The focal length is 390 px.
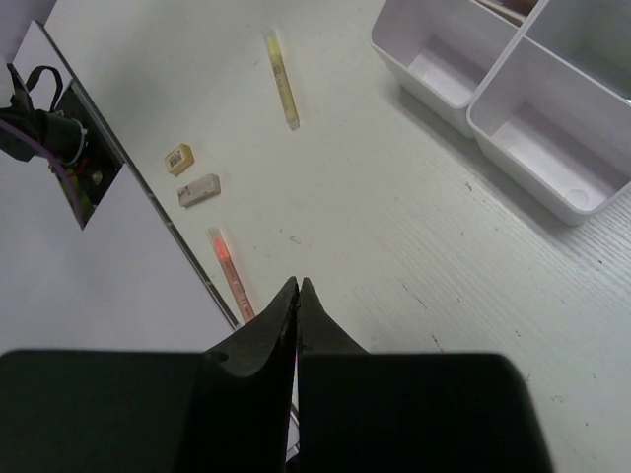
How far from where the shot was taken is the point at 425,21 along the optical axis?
0.30 meters

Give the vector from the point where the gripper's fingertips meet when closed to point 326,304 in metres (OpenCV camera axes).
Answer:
(0.016, 0.040, 0.204)

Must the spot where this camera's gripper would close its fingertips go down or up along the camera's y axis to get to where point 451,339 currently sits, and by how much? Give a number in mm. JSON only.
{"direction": "down", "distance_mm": 59}

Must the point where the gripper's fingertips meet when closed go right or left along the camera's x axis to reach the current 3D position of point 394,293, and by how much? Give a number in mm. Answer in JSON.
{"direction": "right", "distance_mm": 72}

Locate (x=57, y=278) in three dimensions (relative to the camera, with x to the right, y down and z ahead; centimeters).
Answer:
(-38.5, 5.4, 57.0)

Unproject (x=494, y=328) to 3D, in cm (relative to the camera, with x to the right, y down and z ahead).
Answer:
(13.3, 6.4, 28.5)

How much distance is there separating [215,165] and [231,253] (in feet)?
0.34

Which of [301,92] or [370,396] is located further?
[301,92]

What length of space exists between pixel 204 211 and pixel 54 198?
1.046ft

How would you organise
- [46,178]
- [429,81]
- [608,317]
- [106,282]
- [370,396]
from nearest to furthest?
[370,396] < [608,317] < [429,81] < [106,282] < [46,178]

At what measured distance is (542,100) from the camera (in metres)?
0.26

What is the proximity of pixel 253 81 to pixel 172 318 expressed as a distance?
0.926 feet

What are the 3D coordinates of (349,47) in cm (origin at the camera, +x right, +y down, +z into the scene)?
(3.2, -18.4, 36.2)

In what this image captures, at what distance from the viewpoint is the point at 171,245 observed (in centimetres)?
45.6

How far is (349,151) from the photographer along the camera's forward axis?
1.161 ft

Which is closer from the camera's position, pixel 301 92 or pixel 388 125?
pixel 388 125

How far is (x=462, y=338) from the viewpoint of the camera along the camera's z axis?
29.5 centimetres

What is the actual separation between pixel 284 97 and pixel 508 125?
20.8 centimetres

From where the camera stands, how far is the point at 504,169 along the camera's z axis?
28.3 cm

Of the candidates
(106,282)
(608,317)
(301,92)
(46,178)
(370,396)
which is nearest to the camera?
(370,396)

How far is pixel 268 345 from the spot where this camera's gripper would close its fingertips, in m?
0.07

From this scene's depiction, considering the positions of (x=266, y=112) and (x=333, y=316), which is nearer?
(x=333, y=316)

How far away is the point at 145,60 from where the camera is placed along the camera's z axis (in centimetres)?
51.0

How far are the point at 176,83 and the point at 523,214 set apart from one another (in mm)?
417

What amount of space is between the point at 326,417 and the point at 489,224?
294mm

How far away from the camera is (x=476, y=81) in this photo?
0.30 meters

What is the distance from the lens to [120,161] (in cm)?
51.2
